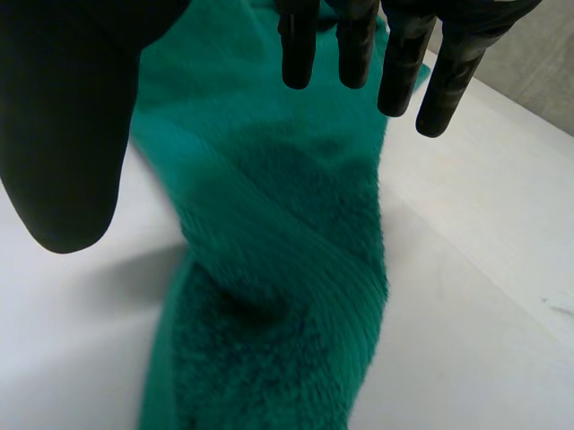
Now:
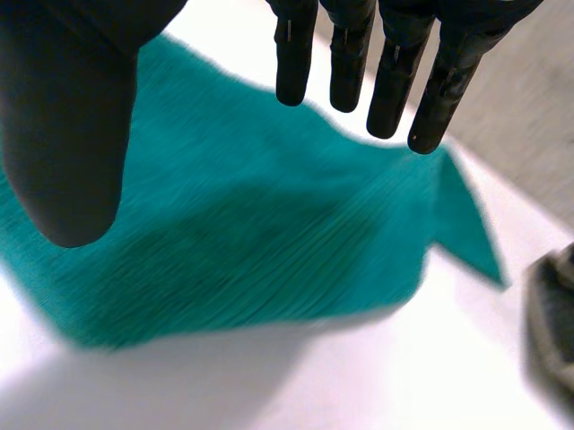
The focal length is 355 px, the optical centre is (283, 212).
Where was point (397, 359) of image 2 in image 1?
out of view
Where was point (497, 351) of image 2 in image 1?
out of view
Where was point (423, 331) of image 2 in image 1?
out of view
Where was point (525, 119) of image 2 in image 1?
out of view
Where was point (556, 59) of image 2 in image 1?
out of view
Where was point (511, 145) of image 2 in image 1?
out of view
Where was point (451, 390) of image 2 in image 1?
out of view
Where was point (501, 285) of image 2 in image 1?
out of view
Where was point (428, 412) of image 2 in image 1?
out of view
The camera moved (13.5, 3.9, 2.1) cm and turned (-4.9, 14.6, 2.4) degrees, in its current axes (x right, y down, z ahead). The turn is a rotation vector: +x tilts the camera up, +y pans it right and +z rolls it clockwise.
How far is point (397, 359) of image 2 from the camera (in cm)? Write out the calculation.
In image 1: out of view, so can't triangulate
Depth ≈ 19.4 cm
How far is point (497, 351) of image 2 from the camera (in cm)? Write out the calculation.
In image 1: out of view, so can't triangulate
Depth ≈ 24.1 cm
